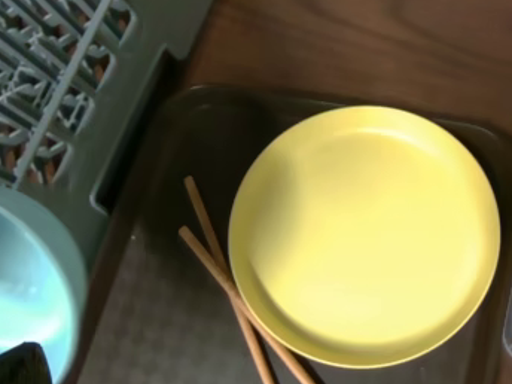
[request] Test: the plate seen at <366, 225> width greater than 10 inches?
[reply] no
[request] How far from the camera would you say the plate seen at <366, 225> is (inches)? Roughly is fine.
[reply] Depth: 14 inches.
